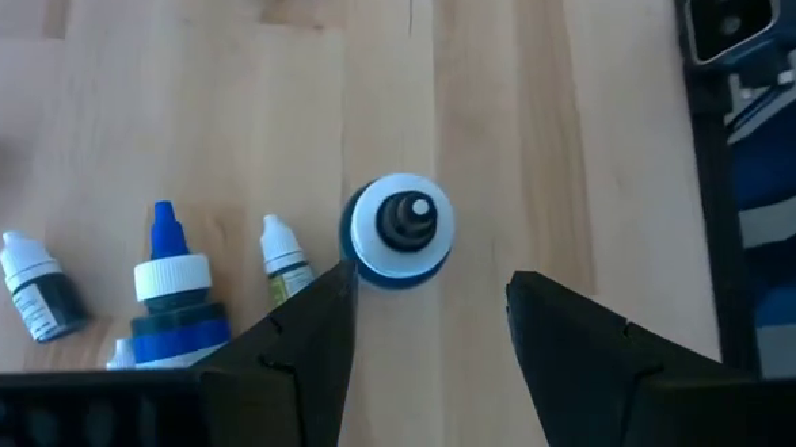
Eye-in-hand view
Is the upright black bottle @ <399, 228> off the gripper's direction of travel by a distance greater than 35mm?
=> No
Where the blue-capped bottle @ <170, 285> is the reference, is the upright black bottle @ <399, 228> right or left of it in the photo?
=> Right
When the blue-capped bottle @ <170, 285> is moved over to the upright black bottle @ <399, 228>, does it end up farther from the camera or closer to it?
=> Closer
